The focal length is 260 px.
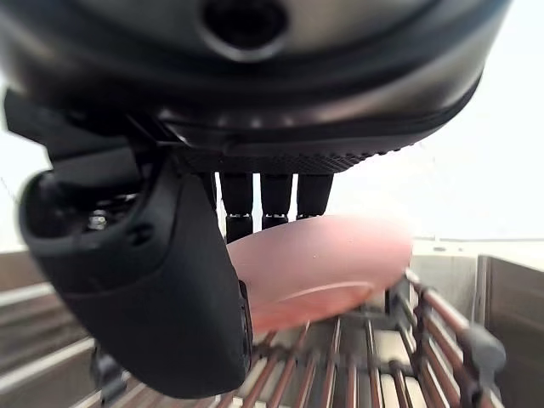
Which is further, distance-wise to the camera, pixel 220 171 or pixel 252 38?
pixel 220 171

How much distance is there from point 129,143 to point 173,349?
51 mm

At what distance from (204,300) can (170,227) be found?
23 mm

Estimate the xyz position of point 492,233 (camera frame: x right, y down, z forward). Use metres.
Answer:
(0.323, 0.030, 0.373)

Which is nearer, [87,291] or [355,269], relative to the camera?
[87,291]

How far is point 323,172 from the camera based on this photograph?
3.88 inches

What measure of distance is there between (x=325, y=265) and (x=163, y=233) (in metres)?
0.093

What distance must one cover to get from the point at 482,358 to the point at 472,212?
35.4 centimetres

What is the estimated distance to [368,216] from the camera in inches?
5.37

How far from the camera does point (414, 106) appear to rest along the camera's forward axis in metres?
0.051

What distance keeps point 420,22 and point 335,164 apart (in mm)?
48

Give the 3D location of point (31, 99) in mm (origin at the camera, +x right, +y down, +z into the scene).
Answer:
(-43, -21, 46)

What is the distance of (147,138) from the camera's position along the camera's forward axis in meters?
0.055

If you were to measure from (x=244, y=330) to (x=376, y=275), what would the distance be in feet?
0.277

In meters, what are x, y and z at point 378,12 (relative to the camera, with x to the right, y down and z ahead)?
(0.016, -0.030, 0.038)

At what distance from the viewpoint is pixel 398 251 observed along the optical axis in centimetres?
14.4

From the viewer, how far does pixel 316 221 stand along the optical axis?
0.133 meters

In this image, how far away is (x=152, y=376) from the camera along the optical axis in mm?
68

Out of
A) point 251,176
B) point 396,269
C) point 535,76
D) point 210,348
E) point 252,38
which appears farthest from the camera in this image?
point 535,76

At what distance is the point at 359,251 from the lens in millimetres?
132

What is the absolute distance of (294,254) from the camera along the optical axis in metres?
0.128

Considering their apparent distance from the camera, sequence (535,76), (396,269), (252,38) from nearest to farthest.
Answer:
(252,38) → (396,269) → (535,76)

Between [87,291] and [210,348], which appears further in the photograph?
[210,348]
